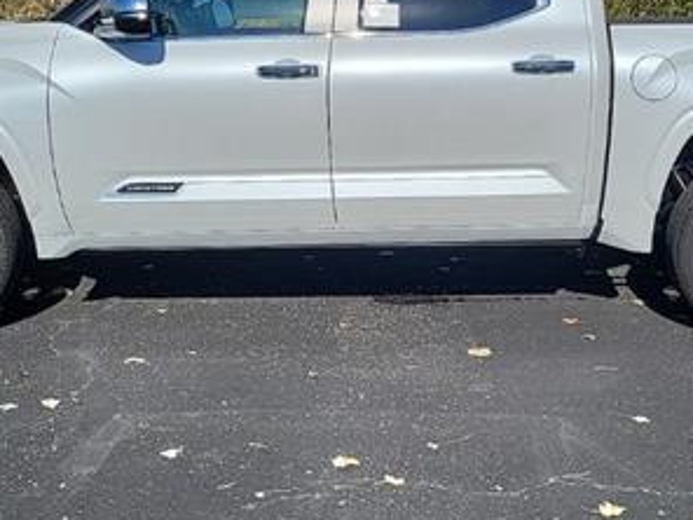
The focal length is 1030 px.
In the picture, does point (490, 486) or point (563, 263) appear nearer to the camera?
point (490, 486)

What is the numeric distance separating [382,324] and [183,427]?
1.31 metres

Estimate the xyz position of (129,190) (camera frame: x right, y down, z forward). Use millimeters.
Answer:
(-950, -309, 4580)

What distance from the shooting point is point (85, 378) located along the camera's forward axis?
4.42m

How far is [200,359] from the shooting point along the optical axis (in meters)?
4.60

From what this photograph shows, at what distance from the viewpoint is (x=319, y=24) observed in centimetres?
447

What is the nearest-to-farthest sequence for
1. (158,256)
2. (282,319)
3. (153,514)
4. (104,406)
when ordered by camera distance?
(153,514), (104,406), (282,319), (158,256)

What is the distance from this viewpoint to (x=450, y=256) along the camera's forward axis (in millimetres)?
6101

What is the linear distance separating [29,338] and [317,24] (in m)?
1.95

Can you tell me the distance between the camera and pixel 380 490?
3.47 meters

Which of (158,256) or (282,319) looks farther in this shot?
(158,256)

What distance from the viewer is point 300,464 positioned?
144 inches

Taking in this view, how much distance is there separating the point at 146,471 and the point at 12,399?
2.89ft

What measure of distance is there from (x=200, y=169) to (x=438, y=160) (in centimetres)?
105

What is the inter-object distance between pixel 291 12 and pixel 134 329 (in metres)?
1.66

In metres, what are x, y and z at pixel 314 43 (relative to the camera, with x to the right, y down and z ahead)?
(-0.14, -0.95, 4.45)

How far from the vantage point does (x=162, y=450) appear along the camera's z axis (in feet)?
12.4

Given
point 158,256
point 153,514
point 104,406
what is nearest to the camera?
point 153,514

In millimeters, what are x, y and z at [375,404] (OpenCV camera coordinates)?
(118, 558, 4121)

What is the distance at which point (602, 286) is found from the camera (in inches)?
217

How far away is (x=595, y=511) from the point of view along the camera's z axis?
10.9ft

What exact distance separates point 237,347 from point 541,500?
1777 millimetres
